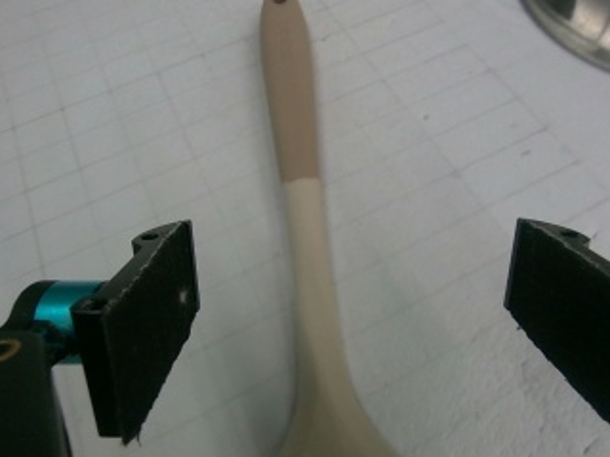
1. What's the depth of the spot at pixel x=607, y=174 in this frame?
Its depth is about 16.5 cm.
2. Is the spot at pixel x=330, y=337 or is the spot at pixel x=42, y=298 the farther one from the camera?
The spot at pixel x=330, y=337 is more distant.
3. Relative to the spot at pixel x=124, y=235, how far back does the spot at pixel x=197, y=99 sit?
Around 2.9 cm, I think.
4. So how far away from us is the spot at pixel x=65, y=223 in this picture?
Somewhere near 17.0 cm.
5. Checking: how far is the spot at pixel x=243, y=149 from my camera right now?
Looks like 18.1 cm.
